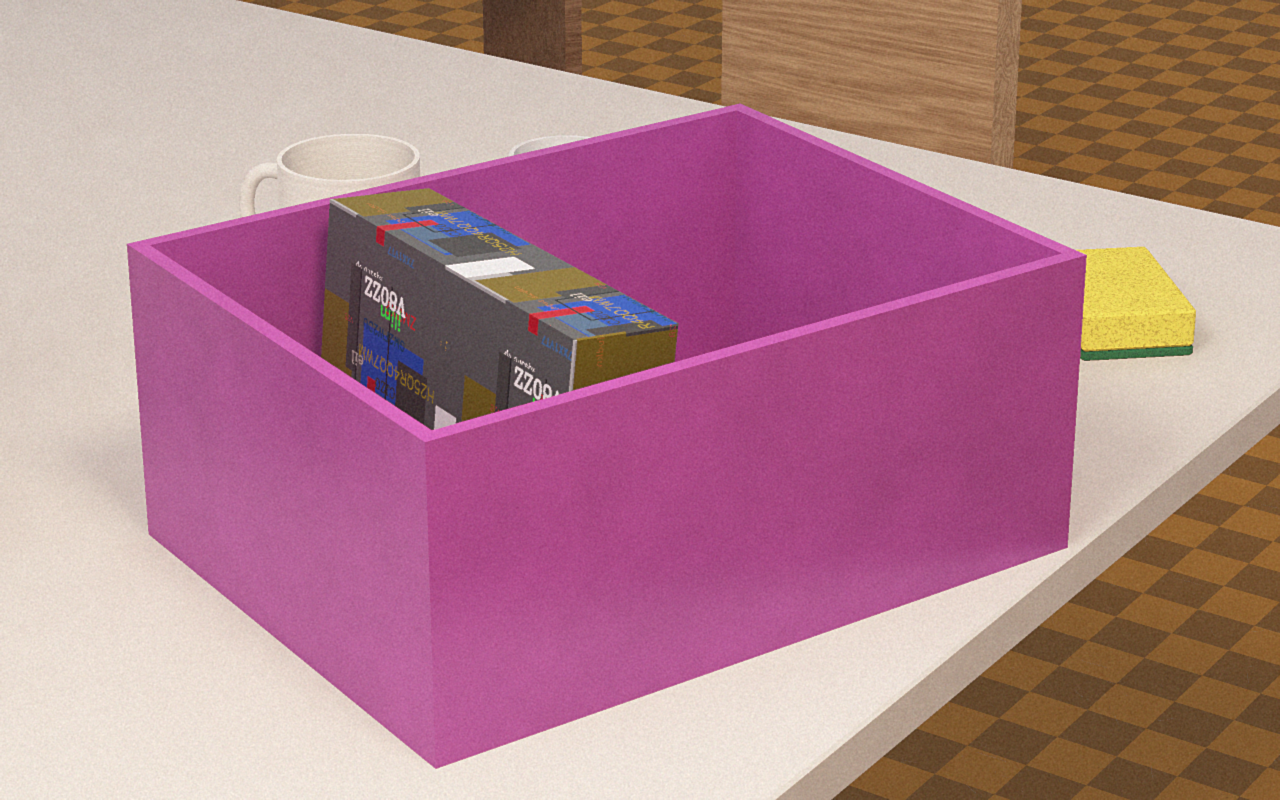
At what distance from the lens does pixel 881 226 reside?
167.4 centimetres

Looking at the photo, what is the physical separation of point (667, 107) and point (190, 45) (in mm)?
419

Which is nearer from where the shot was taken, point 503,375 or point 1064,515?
point 503,375

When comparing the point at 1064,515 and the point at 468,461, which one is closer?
the point at 468,461

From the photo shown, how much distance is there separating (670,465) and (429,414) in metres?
0.167

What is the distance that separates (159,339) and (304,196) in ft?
1.074

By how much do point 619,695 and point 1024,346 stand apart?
283 millimetres

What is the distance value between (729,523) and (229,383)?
0.261m

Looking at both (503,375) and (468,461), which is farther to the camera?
(503,375)

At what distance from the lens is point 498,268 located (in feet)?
4.963

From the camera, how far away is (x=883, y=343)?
1486 millimetres

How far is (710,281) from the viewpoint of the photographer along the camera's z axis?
70.71 inches

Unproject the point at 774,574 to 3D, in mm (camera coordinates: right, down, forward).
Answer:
(67, 87, 1497)

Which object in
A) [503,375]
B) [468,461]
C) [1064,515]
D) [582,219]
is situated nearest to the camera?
[468,461]

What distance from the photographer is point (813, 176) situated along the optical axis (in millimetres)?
1716

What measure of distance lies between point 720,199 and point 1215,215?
18.37 inches

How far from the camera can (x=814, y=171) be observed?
67.47 inches

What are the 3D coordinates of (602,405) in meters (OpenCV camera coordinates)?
(-0.017, 0.003, 1.394)

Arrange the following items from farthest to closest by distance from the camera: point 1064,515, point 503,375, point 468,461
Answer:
point 1064,515
point 503,375
point 468,461

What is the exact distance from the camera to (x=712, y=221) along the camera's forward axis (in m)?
1.781

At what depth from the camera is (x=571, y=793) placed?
1391 millimetres

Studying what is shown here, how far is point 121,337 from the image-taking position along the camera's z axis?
1.886m

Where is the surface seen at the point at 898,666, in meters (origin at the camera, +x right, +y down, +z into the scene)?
(0.130, 0.134, 1.500)
